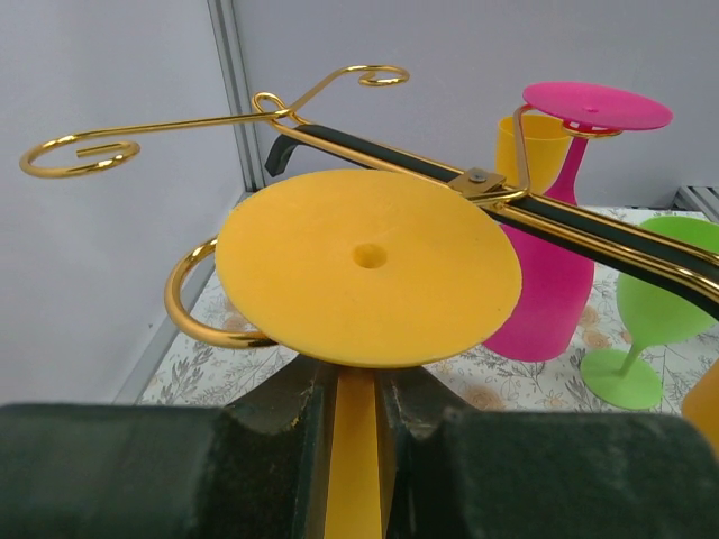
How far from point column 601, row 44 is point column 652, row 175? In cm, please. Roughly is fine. It's about 24 centimetres.
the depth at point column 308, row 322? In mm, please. I'd estimate 90 millimetres.
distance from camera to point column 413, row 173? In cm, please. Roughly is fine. Somewhere near 19 centimetres.
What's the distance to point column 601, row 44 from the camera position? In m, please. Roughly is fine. The camera is 0.60 metres from point column 601, row 44.
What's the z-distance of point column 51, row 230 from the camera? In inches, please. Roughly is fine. About 14 inches from the camera.
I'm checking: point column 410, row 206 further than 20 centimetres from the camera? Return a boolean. False
